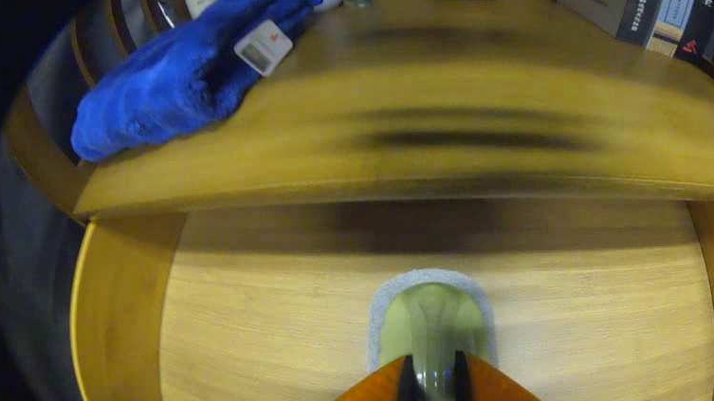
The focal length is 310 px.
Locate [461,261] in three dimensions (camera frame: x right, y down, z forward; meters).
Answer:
(0.072, 0.048, 0.204)

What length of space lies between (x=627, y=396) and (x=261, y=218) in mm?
343

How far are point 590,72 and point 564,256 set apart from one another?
149 mm

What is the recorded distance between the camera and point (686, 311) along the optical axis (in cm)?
11.9

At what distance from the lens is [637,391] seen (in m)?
0.10

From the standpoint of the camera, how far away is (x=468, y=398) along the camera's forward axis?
0.08m

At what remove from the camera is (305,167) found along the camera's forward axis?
0.409 feet

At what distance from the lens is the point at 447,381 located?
0.11 metres

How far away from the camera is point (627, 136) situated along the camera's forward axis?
0.316ft

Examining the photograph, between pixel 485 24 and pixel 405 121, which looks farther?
pixel 485 24

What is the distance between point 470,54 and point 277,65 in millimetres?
129

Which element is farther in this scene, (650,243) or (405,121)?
(650,243)

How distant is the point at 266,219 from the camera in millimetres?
279

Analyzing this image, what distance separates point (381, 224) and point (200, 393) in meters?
0.23

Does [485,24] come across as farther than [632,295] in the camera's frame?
Yes

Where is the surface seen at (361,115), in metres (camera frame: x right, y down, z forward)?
(0.001, -0.045, 0.138)

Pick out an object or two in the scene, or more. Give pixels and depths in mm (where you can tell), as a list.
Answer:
- small white rectangular tag (263,47): 179 mm
- open wooden drawer (276,341): 204 mm
- crumpled blue cloth (172,80)

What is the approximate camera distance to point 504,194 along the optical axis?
104 mm
